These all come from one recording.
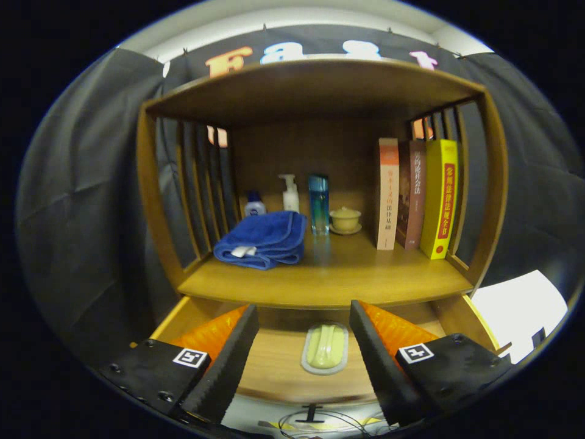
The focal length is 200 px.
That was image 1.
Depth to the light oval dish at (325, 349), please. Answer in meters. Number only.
0.278

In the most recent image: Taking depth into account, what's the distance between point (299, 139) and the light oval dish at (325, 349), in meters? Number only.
0.656

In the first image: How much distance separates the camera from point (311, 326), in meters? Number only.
0.377

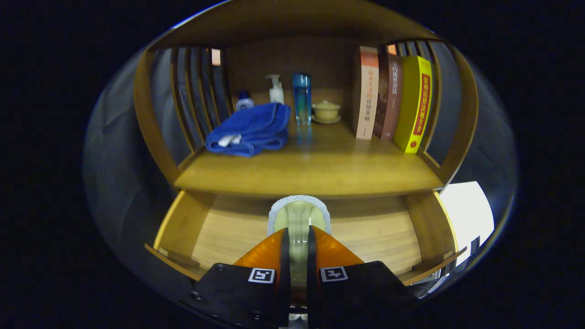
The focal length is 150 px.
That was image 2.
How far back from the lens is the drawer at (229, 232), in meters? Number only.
0.312

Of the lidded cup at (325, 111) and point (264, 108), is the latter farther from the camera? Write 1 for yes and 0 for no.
0

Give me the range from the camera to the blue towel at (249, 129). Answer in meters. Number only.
0.321

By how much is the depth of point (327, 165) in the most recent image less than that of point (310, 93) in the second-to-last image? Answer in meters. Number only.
0.063

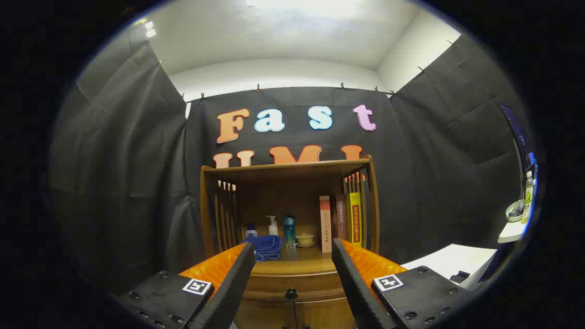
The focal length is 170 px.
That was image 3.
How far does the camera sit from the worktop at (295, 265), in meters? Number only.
0.576

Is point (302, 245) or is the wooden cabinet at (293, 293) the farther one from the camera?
point (302, 245)

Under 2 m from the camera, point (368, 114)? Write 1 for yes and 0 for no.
1

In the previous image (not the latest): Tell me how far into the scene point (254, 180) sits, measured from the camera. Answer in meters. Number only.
0.263

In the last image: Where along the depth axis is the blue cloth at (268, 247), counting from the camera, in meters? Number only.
0.682

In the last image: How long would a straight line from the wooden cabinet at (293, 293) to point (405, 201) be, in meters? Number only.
1.364

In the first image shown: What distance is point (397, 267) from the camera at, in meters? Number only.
0.377

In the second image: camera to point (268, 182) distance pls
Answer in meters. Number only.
0.256

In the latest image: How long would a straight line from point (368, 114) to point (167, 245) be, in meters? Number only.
2.347

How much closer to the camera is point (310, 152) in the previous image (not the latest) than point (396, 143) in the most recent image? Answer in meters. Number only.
1.155

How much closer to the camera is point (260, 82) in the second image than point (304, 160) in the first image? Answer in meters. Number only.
0.172

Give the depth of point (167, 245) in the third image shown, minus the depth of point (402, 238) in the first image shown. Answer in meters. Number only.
0.407

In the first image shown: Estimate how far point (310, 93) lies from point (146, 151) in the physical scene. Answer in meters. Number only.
0.355

